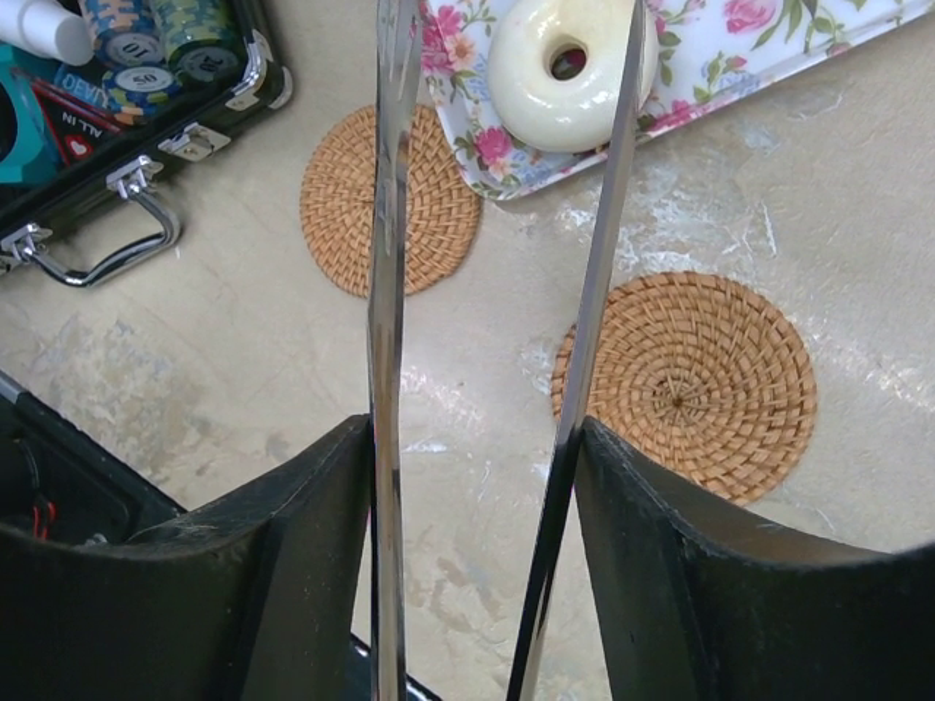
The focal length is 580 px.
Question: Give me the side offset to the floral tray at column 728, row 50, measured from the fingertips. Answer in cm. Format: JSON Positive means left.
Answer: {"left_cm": -10.2}

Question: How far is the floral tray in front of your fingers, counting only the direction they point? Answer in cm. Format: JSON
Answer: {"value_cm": 16.3}

